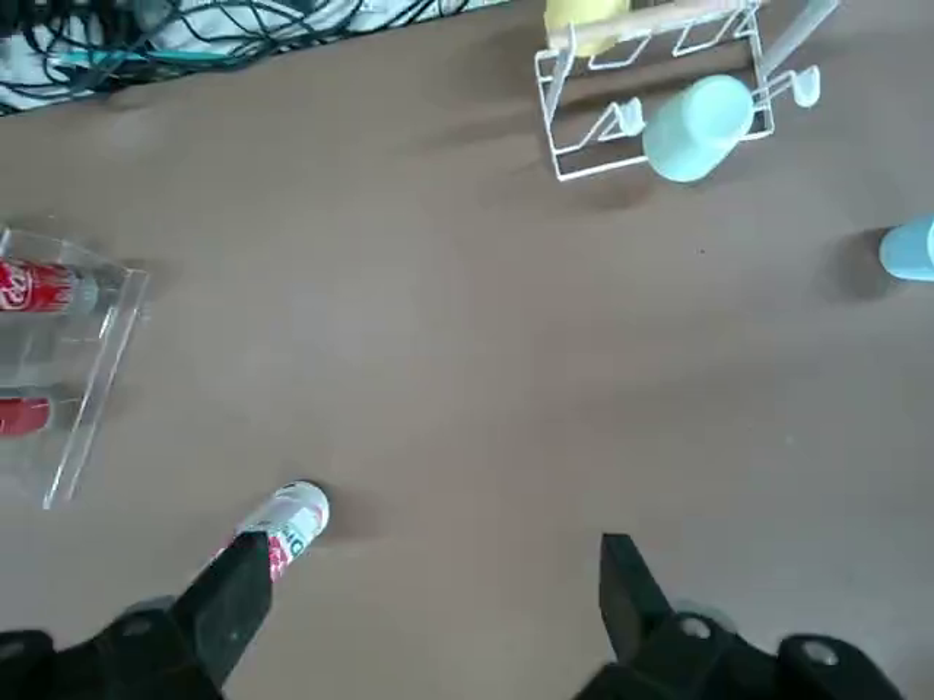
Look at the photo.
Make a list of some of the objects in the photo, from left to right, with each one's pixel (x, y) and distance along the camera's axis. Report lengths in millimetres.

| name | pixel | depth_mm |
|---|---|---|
| red soda can | [22, 411] | 565 |
| red soda can | [25, 286] | 505 |
| clear plastic bin | [73, 360] | 643 |
| white soda can | [298, 512] | 549 |
| light blue cup | [692, 133] | 446 |
| white dish rack | [701, 25] | 589 |

